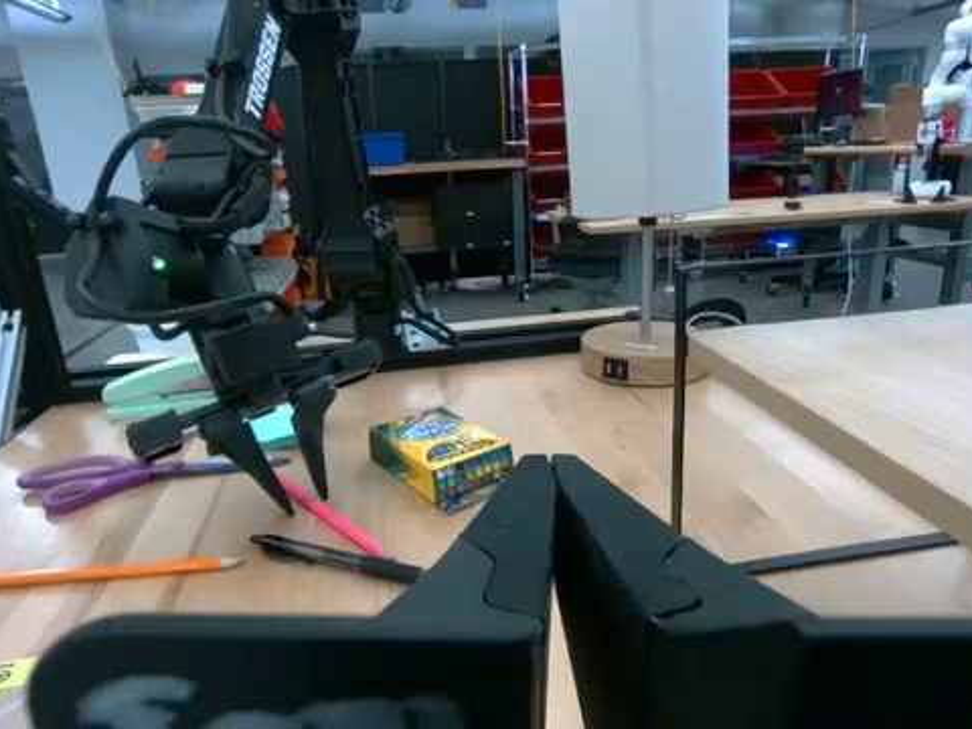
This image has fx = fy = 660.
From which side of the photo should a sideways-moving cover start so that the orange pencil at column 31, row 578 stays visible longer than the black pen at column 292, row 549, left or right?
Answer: right
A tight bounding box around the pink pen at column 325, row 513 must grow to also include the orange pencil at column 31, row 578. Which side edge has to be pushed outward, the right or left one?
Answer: left
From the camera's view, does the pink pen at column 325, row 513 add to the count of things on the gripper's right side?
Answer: no
